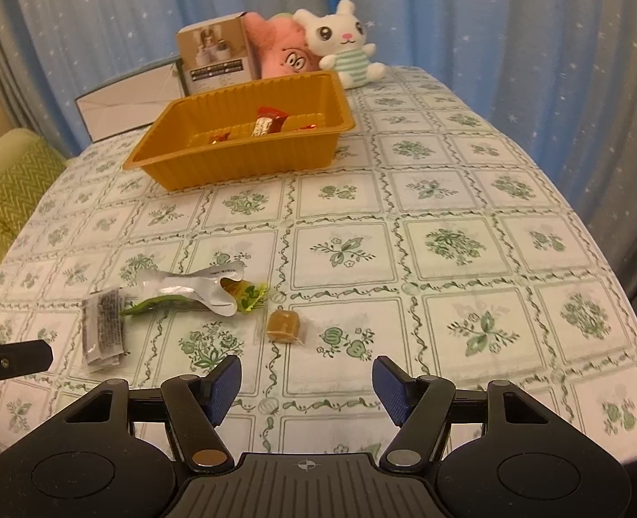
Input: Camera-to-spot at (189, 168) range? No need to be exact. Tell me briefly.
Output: The depth is 360 millimetres.
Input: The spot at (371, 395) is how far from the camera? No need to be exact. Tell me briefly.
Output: The spot at (371, 395) sits about 195 millimetres away.
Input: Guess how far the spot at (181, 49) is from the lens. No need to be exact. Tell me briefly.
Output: Depth: 523 millimetres.
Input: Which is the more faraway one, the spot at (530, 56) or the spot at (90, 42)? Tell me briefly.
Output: The more distant is the spot at (90, 42).
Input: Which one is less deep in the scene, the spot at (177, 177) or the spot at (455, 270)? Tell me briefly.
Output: It's the spot at (455, 270).
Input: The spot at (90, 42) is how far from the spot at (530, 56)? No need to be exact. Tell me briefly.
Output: Just about 1384 millimetres.
